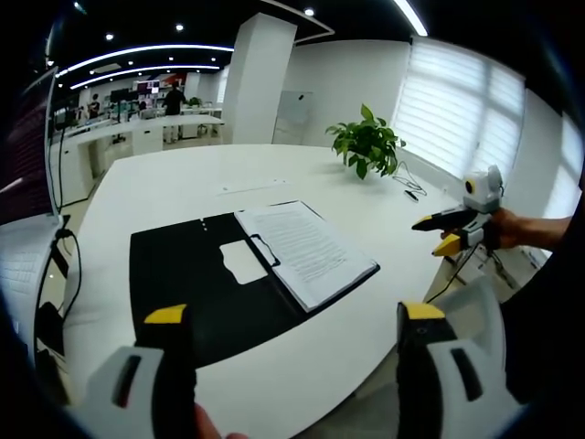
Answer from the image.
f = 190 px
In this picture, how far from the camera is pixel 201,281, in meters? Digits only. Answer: 0.291
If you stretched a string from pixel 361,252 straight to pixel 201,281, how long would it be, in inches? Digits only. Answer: 13.4
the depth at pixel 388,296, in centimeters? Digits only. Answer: 33.8
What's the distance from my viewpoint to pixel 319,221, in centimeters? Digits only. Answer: 50.5
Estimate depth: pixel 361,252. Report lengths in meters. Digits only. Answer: 0.422
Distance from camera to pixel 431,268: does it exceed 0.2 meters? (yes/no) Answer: Yes
